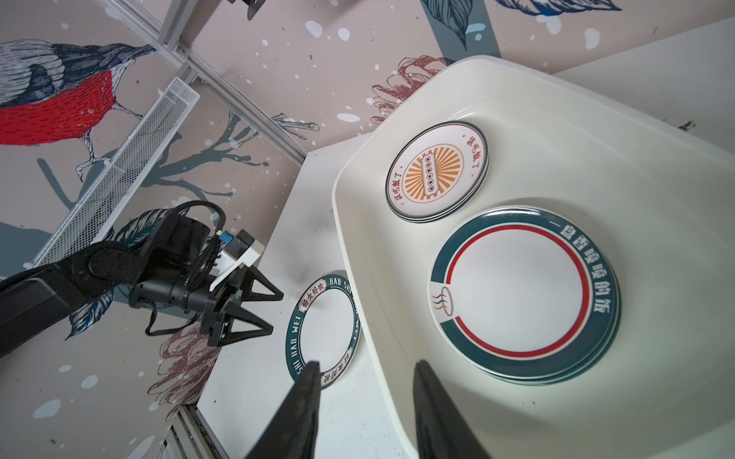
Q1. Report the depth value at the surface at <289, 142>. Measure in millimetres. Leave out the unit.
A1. 835

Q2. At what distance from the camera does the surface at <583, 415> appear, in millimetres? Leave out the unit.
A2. 226

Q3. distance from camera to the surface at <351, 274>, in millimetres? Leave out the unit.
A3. 354

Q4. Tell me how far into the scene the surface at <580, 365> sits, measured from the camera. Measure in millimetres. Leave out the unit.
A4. 228

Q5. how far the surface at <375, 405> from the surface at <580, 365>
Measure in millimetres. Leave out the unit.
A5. 243

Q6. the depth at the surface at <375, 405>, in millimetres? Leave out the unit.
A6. 350

